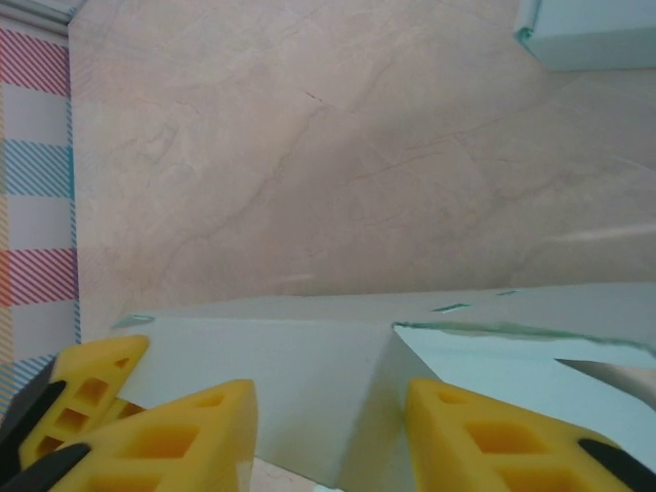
Please report how much more distance separates the camera from point column 196, row 173 than from the box at column 338, row 390. No need to be exact. 29cm
Which lies at a shorter distance from the camera: point column 429, row 157 or point column 350, row 261? Point column 429, row 157
At what distance from the camera does point column 235, row 35 appear? No need to be exact. 35cm
Which has the larger depth value, point column 328, row 257 or point column 133, row 400? Point column 328, row 257
depth from camera for point column 113, row 340
No need to be exact. 18cm
What's the as-the-crow-flies distance from the box at column 338, row 390 to point column 429, row 157? No need to be exact. 17cm
